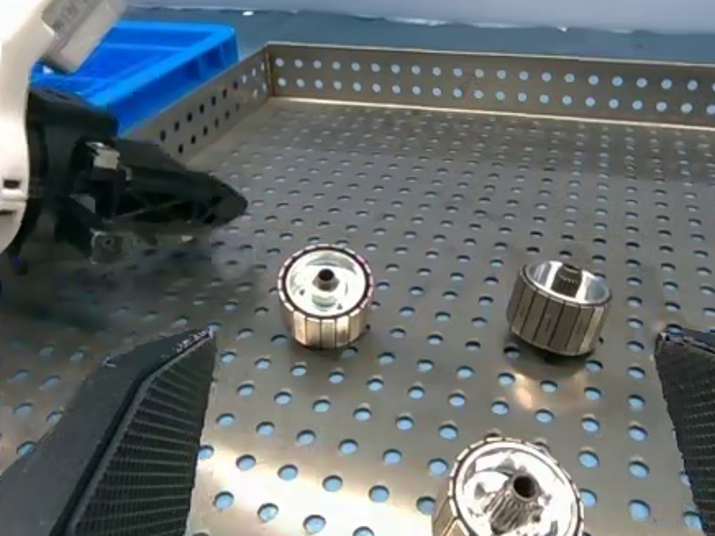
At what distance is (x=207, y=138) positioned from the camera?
17.69 inches

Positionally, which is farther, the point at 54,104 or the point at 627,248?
the point at 627,248

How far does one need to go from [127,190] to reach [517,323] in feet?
0.567

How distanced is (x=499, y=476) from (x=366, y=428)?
6.0cm

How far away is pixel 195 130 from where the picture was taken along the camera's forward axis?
434mm

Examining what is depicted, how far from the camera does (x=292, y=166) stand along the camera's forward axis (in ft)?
1.381

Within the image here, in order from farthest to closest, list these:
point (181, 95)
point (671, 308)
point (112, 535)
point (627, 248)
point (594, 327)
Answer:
point (181, 95), point (627, 248), point (671, 308), point (594, 327), point (112, 535)

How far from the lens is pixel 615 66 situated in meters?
0.476

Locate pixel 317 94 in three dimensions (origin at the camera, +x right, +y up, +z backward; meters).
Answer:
(-0.033, 0.143, -0.541)

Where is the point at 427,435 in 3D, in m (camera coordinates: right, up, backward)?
(0.024, -0.058, -0.227)

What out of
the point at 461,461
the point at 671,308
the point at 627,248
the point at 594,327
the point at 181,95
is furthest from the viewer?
the point at 181,95

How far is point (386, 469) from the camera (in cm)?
21.6

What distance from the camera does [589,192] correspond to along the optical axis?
1.239ft

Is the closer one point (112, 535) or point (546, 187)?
point (112, 535)

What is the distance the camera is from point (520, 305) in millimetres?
261

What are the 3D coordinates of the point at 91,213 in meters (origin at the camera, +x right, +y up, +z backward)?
(-0.114, 0.023, -0.282)

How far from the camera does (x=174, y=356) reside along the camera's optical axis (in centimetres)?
8.6

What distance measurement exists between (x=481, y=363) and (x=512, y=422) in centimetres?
3.2

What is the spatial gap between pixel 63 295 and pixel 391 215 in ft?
0.559

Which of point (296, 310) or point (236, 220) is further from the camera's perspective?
point (236, 220)

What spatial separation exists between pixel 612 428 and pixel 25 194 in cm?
23.2

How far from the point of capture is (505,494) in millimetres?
171

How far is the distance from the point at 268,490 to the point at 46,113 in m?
0.169
